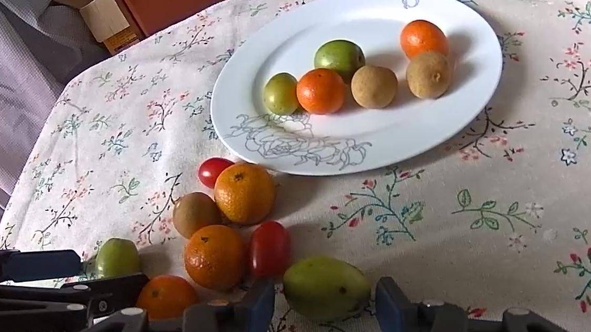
Suppose the image is mirrored top-to-bottom; is the oval green fruit at pixel (x=323, y=287) then positioned lower in it than the brown kiwi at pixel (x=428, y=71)?
No
Suppose the brown kiwi gets packed so it sits right over the oval green fruit at pixel (x=323, y=287). In the photo, does the brown kiwi move left or right?
Left
If the oval green fruit at pixel (x=323, y=287) were moved to the other side of the brown kiwi, which way would it travel in the picture, right or left?
Right
If this photo were flipped upside down, would the brown kiwi appear above the oval green fruit at pixel (x=323, y=287)?
No
